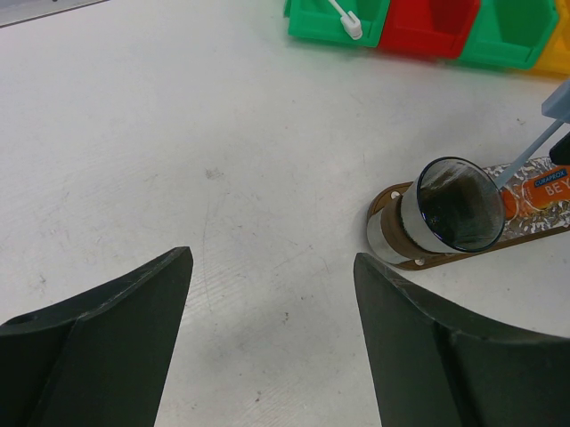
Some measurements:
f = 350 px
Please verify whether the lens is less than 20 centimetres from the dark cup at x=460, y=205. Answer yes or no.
no

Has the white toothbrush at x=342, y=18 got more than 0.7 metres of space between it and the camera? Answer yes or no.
no

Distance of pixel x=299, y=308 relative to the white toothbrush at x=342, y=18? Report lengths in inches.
approximately 13.6 inches

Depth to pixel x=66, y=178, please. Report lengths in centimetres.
approximately 35.7 centimetres

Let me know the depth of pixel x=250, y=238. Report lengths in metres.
approximately 0.379 metres

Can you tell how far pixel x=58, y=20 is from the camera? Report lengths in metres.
approximately 0.404 metres

